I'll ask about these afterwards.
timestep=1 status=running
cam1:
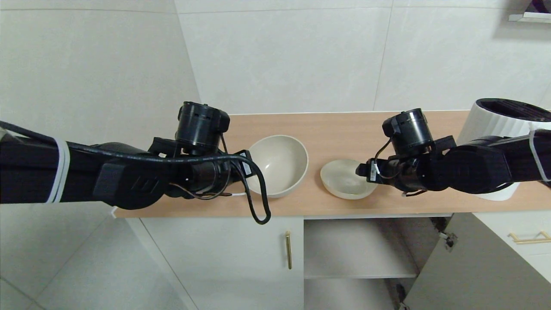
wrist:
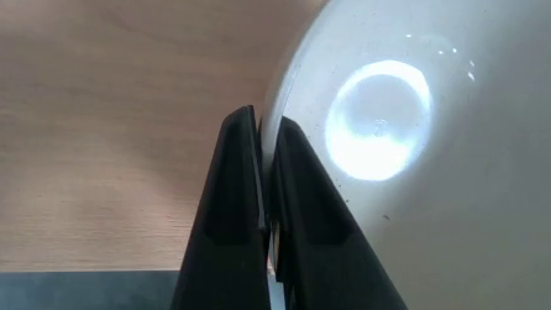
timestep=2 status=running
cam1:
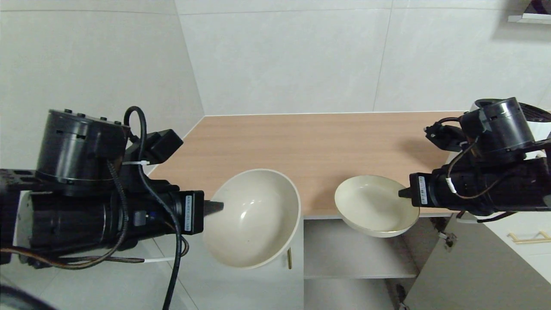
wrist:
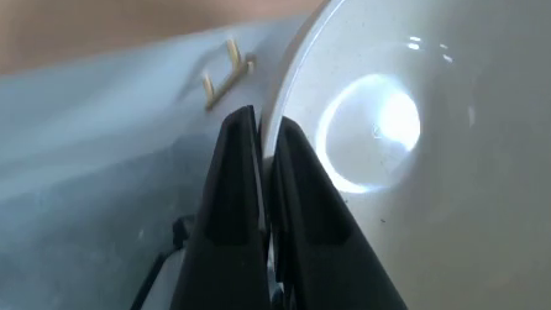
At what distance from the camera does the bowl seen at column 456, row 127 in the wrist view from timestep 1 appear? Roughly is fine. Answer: ~18 centimetres
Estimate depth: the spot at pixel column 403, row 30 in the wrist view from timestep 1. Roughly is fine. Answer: ~15 centimetres
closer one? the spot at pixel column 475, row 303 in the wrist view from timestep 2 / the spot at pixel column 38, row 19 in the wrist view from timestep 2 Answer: the spot at pixel column 475, row 303 in the wrist view from timestep 2
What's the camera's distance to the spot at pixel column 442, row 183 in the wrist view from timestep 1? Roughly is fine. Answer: ~18 centimetres
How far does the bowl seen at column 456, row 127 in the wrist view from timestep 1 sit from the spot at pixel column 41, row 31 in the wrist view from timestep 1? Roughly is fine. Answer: ~18 centimetres
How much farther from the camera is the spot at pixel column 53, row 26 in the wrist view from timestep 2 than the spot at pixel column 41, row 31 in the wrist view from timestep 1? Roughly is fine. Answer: 4 centimetres
